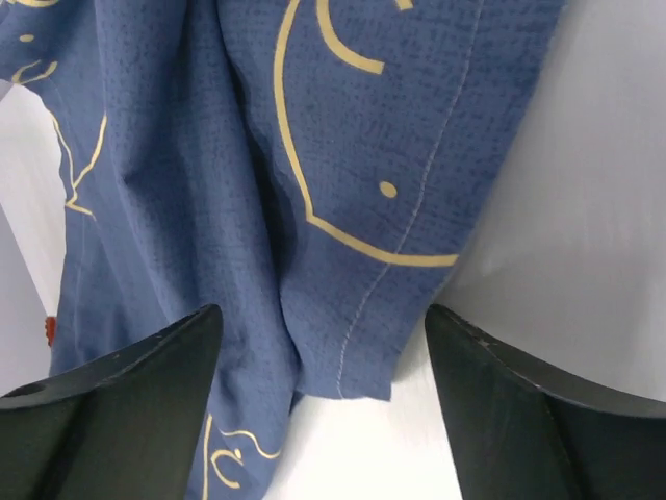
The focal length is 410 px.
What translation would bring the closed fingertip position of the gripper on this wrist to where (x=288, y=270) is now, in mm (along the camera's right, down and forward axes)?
(-15, -13, 21)

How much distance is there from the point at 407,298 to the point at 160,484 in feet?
0.285

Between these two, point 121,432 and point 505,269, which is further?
point 505,269

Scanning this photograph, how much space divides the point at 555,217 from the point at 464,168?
0.088ft

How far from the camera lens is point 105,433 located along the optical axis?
0.070 m

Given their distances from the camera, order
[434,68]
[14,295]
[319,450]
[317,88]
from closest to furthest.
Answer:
[434,68] < [317,88] < [319,450] < [14,295]

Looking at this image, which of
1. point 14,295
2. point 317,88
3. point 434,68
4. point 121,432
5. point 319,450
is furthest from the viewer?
point 14,295

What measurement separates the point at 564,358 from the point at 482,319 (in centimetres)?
2.5

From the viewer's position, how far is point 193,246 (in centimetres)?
18.3

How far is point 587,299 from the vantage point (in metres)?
0.108

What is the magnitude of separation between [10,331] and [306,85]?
708mm

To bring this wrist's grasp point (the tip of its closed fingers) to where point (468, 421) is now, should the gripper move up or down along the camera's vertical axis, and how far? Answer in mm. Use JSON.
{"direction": "down", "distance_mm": 23}

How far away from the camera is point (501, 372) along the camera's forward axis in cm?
8.5

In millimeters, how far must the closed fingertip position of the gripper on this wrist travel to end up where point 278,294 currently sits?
34

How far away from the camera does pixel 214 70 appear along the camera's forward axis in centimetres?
15.0

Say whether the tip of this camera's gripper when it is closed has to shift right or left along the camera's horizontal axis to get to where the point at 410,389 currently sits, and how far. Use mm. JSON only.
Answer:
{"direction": "right", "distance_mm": 34}

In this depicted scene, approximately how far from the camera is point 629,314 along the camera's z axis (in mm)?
103

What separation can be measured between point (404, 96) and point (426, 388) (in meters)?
0.105

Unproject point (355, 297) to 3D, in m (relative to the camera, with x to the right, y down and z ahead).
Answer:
(0.008, 0.016, 0.148)

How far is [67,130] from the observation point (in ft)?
0.937

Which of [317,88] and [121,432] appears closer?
[121,432]

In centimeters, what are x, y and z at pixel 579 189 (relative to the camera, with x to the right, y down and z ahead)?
(6.2, -1.6, 10.1)

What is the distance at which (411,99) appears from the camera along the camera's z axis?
0.371 ft

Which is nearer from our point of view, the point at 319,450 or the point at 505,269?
the point at 505,269

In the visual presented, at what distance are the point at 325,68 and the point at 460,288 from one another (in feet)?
0.267

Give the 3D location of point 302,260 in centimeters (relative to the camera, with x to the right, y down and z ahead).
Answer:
(-1.2, 0.3, 16.3)

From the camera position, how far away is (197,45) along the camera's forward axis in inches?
5.83
